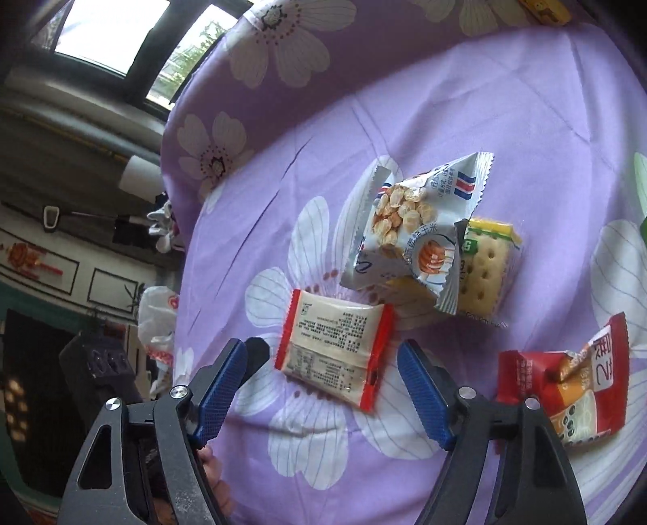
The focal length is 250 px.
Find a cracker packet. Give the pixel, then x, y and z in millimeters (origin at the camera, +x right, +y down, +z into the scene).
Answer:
(485,267), at (85, -5, 109)

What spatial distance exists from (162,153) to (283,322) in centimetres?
53.7

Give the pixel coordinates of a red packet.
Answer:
(566, 384)

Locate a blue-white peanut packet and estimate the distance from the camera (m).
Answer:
(417,226), 0.091 m

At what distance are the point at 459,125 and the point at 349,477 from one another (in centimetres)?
27.7

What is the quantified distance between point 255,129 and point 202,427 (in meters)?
0.441

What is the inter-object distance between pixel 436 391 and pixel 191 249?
1.574ft

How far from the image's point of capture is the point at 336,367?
15.9 cm

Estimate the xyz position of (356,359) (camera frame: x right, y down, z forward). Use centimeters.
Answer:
(2.2, 5.3, 15.2)

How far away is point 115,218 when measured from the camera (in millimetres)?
910

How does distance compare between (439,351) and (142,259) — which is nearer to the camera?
(439,351)

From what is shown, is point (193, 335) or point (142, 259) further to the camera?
point (142, 259)

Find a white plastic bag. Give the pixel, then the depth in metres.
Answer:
(158, 315), 0.614 metres

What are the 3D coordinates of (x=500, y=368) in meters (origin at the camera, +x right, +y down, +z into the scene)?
(0.085, 0.044, 0.090)

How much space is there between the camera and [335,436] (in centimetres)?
15.2

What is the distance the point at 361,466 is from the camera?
0.429ft

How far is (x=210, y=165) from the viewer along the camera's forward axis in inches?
18.02

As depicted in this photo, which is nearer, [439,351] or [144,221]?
[439,351]

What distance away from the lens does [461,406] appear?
6.7 centimetres

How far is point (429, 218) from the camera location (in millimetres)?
89

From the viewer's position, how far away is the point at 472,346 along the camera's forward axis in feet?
0.376
